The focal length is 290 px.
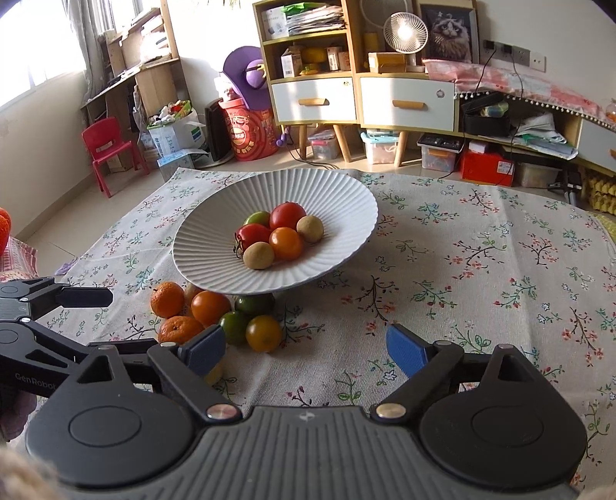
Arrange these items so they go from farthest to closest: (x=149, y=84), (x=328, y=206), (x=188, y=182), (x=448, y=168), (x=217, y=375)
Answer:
1. (x=149, y=84)
2. (x=448, y=168)
3. (x=188, y=182)
4. (x=328, y=206)
5. (x=217, y=375)

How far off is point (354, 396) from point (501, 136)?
1085 millimetres

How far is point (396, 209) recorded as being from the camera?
0.327 meters

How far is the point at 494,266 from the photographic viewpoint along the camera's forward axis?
0.755ft

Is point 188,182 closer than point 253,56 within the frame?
Yes

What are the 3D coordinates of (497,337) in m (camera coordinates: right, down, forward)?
(0.147, 0.058, 0.178)

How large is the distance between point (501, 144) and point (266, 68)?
0.996m

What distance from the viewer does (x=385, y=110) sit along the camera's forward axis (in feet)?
3.125

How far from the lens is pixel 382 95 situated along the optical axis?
91.5 centimetres

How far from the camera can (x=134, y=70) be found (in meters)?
1.190

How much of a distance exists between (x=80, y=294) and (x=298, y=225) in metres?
0.216

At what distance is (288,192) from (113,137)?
6.514 ft

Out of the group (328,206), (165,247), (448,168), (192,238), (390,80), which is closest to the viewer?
(192,238)

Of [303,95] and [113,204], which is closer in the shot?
[303,95]

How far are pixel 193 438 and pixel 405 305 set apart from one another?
20.6 cm

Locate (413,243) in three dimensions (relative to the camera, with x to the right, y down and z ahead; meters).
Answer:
(0.109, -0.018, 0.277)

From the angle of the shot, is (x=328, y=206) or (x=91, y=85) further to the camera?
(x=91, y=85)

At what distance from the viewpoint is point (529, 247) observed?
0.239m

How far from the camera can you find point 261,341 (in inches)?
7.89

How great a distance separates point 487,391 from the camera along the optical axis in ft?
0.177

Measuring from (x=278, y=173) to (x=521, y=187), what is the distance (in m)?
1.085

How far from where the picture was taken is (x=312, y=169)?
346 millimetres

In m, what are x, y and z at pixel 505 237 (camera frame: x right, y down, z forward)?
(0.217, -0.027, 0.256)
